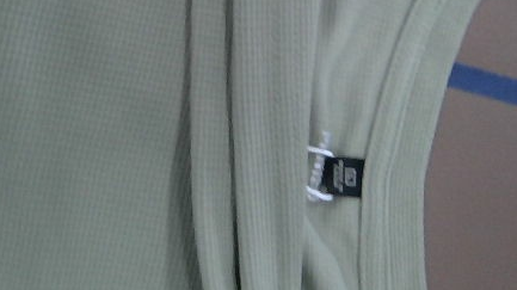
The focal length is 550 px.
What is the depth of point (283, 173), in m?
0.19
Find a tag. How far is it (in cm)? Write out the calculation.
Pixel: (343, 172)
Opposite edges: (322, 174), (360, 178)
Span in pixels = √((360 - 322)² + (178 - 174)²) = 38 px
Physical span ≈ 1.5 cm
Distance from the camera = focal length · physical span / span in pixels = 550 · 1.5 / 38 = 21.7 cm
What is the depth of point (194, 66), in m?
0.19
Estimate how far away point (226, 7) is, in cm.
19.2
